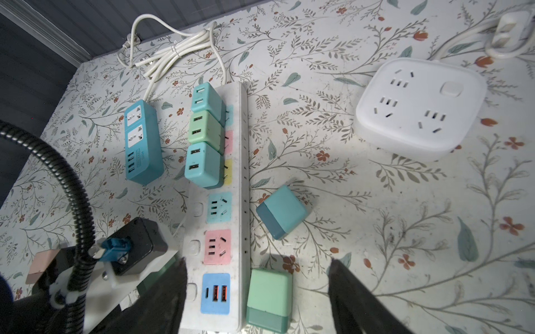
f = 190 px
Turn this photo 90° to the right: does the white square socket block located at (x=419, y=106) end up below or above the teal plug? -> below
To centre the white square socket block located at (x=419, y=106), which direction would be productive to pan, right or left? -> right
Moving your eyes downward from the top of the picture, which do you hit first: the white square socket block located at (x=419, y=106) or the teal plug? -> the white square socket block
If this photo were flipped upside down, would the white square socket block located at (x=419, y=106) appear above the white power strip? -> no
